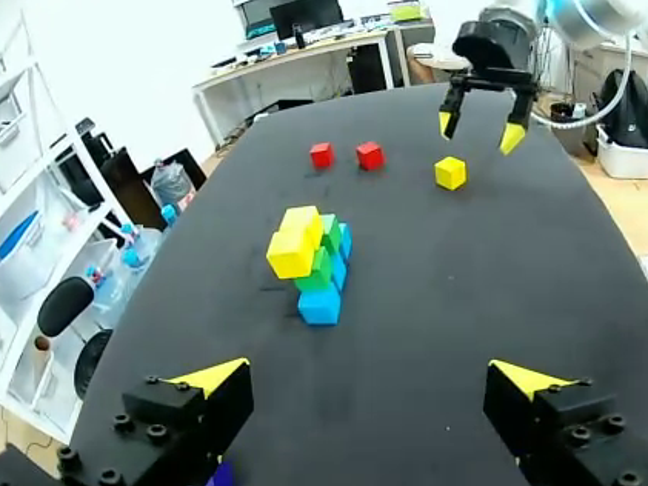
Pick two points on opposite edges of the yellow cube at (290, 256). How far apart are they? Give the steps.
Actual span ≈ 4.1 cm
Edge pixels: (290, 229), (290, 277)
Span in the image = 277 − 229 = 48 px
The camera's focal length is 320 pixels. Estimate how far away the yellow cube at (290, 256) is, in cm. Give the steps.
Depth = focal length × actual span ÷ span in the image = 320 × 4.1 ÷ 48 = 27.3 cm
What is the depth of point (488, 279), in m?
0.31
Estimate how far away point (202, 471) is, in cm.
6.3
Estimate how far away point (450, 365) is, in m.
0.25
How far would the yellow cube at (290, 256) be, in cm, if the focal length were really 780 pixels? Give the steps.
Depth = focal length × actual span ÷ span in the image = 780 × 4.1 ÷ 48 = 66.6 cm
